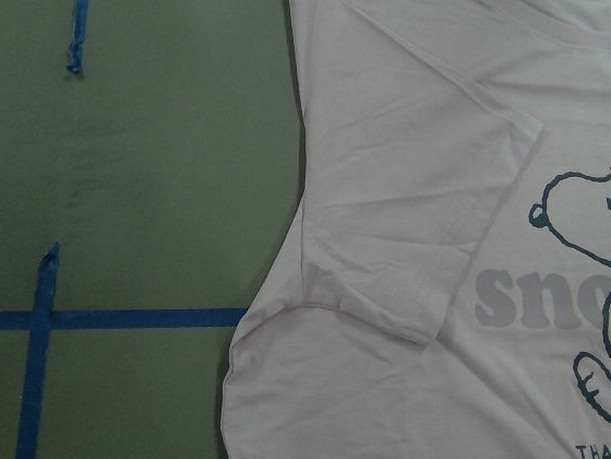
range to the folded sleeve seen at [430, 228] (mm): 314
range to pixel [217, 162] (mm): 310
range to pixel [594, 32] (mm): 370
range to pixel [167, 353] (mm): 278
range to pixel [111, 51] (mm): 321
